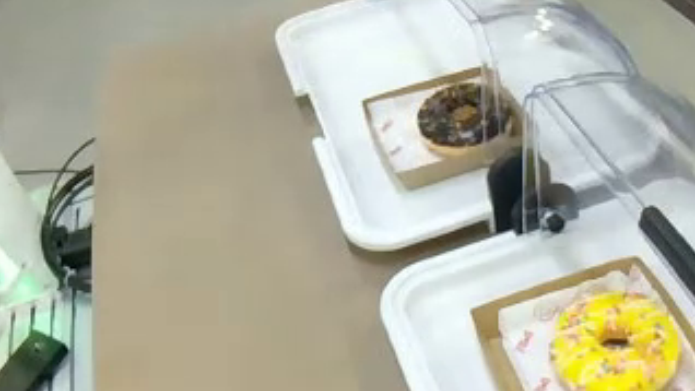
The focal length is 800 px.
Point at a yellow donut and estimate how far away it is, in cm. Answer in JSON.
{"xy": [615, 352], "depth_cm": 54.3}
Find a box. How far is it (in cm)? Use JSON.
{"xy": [484, 317], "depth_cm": 59.5}
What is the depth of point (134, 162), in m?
0.87
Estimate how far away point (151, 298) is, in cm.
70.8
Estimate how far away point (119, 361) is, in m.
0.66
